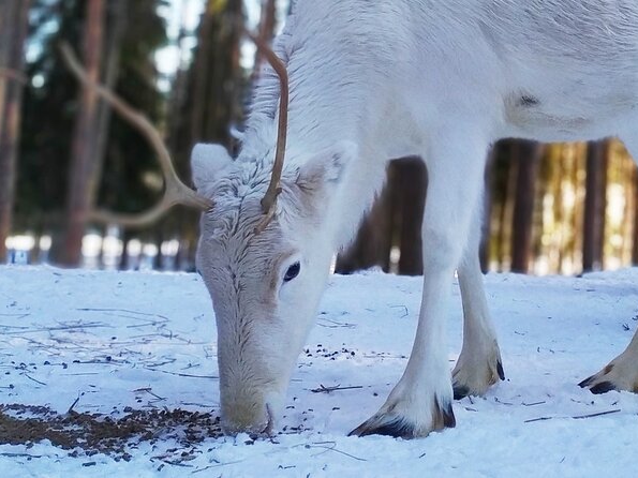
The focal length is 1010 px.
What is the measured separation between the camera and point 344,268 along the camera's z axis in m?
17.7

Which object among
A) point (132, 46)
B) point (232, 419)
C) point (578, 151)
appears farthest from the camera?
point (578, 151)

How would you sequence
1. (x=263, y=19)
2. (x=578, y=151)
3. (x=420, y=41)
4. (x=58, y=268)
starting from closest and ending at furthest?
(x=420, y=41)
(x=58, y=268)
(x=263, y=19)
(x=578, y=151)

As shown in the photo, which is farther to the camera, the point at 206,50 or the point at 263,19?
the point at 206,50

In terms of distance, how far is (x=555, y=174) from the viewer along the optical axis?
3521 centimetres

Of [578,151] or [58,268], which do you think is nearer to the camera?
[58,268]

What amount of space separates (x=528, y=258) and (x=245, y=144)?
17.8 metres

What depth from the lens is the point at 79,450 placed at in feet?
14.2

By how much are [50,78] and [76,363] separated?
22.2 metres

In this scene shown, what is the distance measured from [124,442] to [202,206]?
1109 mm

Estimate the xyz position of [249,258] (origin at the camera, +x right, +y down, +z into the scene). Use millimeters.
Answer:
(-301, 86, 4375)

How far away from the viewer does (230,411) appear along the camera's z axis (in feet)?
14.1

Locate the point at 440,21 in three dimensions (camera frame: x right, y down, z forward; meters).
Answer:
(0.61, -1.09, 5.12)

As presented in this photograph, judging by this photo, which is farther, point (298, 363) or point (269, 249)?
point (298, 363)

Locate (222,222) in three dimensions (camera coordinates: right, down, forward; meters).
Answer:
(-0.42, -0.07, 4.41)

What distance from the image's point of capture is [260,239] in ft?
14.4

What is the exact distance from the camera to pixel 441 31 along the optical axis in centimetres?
511

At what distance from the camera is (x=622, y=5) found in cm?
573

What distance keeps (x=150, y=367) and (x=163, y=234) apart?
81.8ft

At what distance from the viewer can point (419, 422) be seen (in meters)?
4.65

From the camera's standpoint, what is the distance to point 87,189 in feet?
6.50

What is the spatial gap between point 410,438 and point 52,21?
24.4 m

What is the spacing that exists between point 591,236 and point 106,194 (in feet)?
40.7
